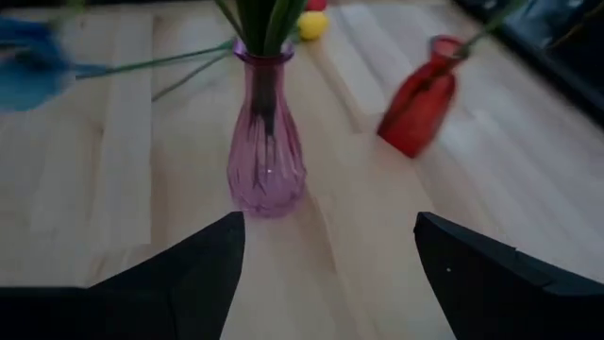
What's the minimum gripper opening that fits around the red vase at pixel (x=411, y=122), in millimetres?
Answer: 47 mm.
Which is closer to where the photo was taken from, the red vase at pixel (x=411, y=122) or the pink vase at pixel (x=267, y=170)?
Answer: The pink vase.
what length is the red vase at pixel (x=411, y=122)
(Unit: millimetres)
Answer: 113 mm.
